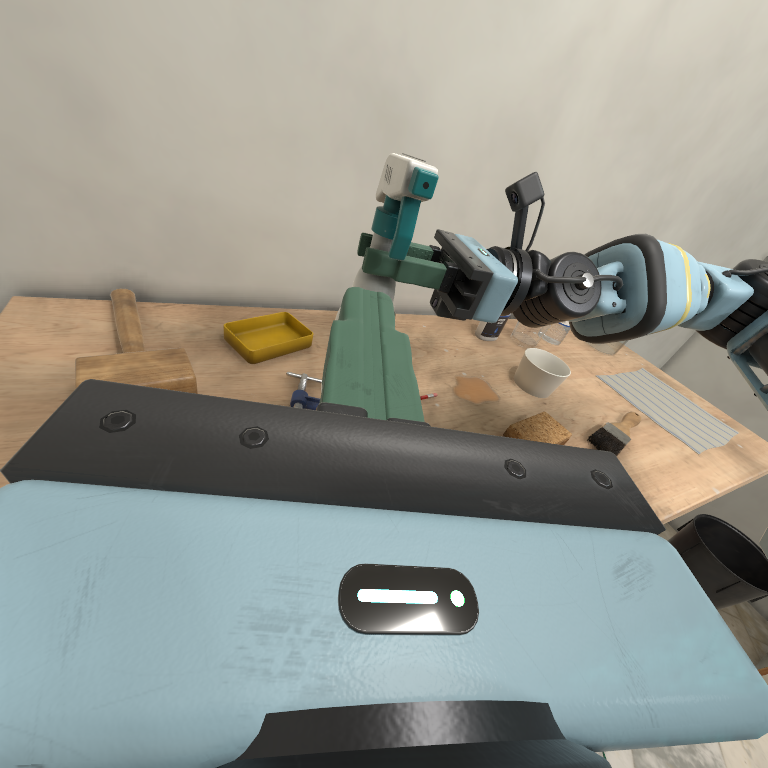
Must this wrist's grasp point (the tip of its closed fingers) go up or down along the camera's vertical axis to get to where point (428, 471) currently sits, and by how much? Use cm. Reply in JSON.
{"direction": "down", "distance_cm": 4.8}

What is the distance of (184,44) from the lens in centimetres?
44.5

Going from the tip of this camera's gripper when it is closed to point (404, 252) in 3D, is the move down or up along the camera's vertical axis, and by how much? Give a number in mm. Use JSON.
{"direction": "up", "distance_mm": 75}

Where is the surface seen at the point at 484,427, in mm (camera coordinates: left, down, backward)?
(-175, 76, -595)

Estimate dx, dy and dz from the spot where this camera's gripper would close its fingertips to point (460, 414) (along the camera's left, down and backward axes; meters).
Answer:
(-0.144, 0.086, -0.456)

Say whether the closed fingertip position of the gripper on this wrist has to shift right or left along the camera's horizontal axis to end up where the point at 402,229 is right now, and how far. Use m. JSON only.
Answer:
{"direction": "right", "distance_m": 0.023}

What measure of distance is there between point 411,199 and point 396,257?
43 millimetres

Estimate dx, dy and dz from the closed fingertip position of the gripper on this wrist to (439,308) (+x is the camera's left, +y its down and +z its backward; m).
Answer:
(-0.066, -0.046, -0.204)

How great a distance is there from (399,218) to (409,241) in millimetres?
19

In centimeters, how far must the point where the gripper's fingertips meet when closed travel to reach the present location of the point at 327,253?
61.0

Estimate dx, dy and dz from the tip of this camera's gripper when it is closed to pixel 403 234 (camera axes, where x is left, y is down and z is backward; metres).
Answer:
(-0.024, -0.085, -0.118)

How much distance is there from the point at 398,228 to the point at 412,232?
12 millimetres

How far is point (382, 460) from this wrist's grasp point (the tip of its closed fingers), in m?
0.10

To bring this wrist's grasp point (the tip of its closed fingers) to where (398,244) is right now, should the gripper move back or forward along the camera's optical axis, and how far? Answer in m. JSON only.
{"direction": "forward", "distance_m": 0.123}

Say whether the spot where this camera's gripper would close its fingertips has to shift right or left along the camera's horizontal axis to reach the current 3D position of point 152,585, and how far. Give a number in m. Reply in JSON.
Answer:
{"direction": "left", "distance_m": 0.018}

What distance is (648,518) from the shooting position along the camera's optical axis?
0.07 metres

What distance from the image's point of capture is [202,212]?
572 millimetres

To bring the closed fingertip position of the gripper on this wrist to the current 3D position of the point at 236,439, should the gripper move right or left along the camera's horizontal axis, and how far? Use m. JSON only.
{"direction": "left", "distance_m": 0.016}

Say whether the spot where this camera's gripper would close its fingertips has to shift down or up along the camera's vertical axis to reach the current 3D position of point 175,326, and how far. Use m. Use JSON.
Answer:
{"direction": "up", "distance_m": 0.066}

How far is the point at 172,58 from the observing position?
0.45 meters
